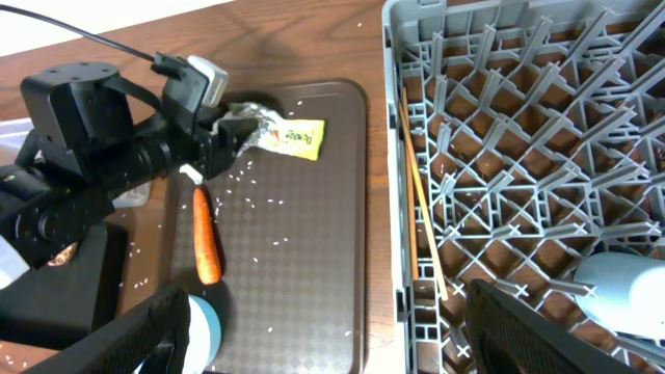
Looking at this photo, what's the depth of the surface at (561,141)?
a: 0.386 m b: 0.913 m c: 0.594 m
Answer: a
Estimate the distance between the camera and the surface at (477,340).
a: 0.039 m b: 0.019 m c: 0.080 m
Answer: c
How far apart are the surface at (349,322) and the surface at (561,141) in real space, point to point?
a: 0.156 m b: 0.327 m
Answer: b
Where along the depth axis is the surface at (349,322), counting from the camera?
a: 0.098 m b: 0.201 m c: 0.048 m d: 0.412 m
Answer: d
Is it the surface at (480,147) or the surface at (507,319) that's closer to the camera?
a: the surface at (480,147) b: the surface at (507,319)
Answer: b
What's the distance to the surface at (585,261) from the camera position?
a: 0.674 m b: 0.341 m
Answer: b
